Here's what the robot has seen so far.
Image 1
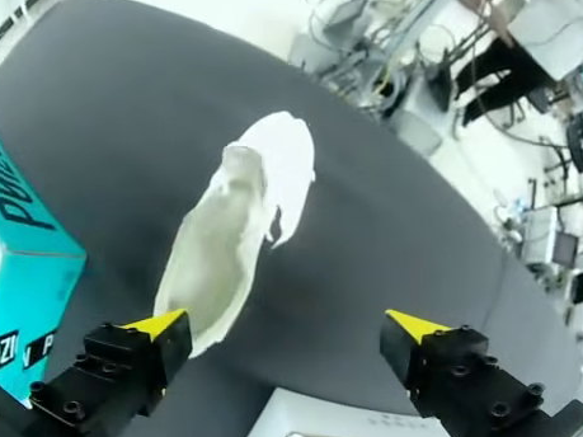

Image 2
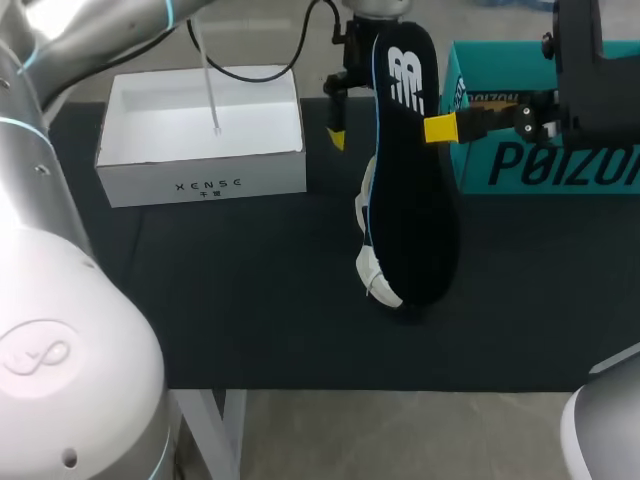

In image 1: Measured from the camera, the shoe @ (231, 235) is 214 mm away.
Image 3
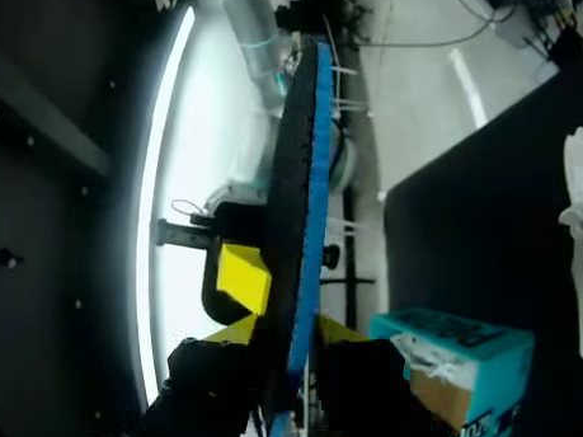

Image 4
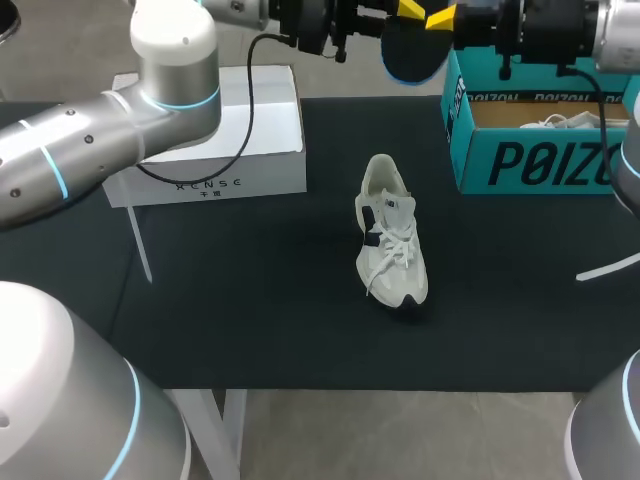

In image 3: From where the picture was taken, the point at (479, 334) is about 350 mm away.
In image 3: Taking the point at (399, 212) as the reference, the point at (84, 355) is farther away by 1263 mm.
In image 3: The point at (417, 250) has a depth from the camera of 691 mm.
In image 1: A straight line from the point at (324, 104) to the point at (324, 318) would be 300 mm long.
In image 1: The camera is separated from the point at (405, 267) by 359 mm.
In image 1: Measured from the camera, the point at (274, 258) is 323 mm away.
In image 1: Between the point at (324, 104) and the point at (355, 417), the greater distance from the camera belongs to the point at (324, 104).
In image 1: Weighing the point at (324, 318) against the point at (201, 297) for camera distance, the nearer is the point at (201, 297).
